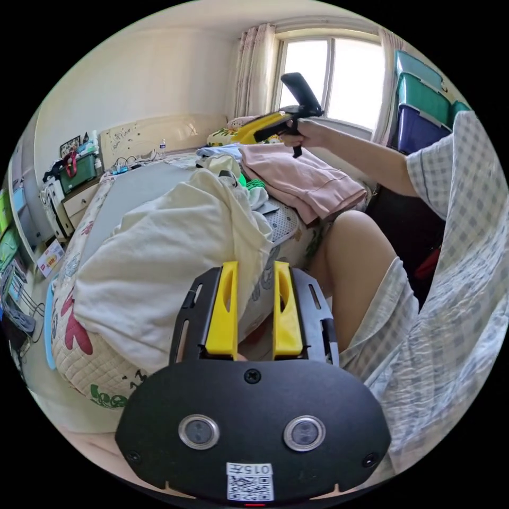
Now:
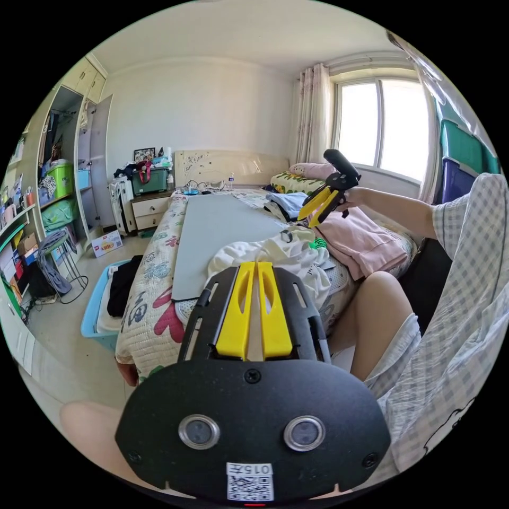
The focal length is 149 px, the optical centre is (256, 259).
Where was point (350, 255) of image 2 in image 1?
[297, 194]
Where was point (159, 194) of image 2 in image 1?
[88, 183]
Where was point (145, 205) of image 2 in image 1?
[76, 200]
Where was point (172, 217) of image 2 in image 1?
[95, 203]
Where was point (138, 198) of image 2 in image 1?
[68, 196]
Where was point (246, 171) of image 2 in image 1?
[183, 136]
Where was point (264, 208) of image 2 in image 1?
[196, 165]
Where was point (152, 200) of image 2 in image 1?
[82, 192]
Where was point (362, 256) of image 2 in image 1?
[312, 195]
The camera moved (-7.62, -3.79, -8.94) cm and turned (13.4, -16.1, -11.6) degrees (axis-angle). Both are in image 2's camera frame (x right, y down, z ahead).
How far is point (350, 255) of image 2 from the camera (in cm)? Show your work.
In image 1: (297, 194)
Lens distortion: too large to triangulate
Depth ≈ 41.2 cm
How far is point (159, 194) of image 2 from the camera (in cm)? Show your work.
In image 1: (88, 183)
Lens distortion: too large to triangulate
Depth ≈ 145.6 cm
